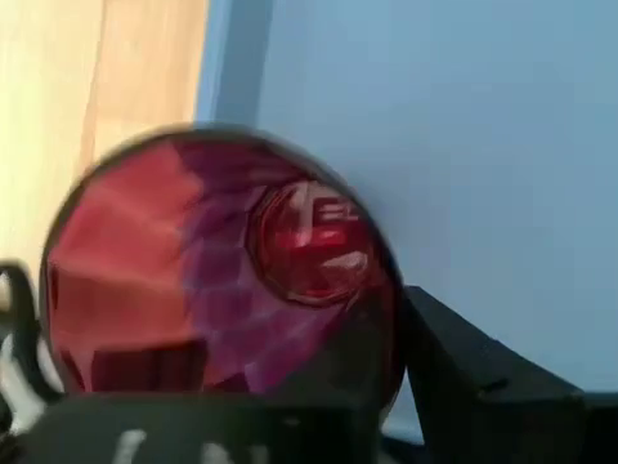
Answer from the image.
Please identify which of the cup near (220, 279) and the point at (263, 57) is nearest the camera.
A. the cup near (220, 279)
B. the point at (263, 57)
A
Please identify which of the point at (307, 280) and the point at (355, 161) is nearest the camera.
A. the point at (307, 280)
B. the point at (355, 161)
A
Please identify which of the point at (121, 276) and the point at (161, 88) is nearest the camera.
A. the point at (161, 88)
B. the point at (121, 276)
B
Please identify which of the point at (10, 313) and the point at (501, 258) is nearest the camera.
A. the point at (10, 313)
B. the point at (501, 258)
B
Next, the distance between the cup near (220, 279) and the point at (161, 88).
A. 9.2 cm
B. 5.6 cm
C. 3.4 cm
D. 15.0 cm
D
